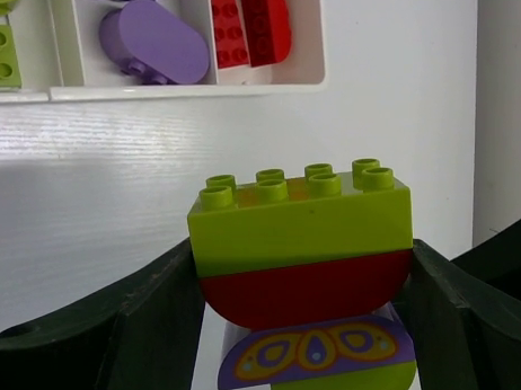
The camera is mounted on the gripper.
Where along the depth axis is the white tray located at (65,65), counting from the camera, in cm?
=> 25.6 cm.
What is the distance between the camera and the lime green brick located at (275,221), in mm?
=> 122 mm.
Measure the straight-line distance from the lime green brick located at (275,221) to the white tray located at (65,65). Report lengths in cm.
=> 20.8 cm.
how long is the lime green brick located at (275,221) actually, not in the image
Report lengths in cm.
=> 6.1 cm.
